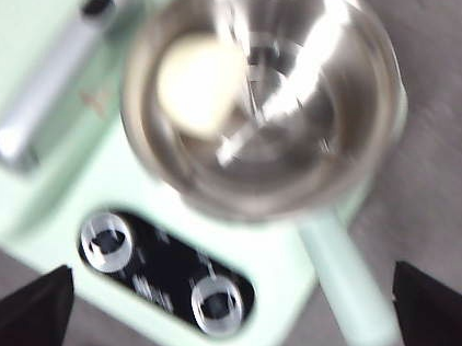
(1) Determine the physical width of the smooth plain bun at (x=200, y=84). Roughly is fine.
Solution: My estimate is 5 cm.
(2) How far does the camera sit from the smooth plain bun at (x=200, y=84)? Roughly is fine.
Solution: Estimated at 29 cm.
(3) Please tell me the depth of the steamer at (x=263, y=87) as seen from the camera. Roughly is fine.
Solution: 31 cm or so.
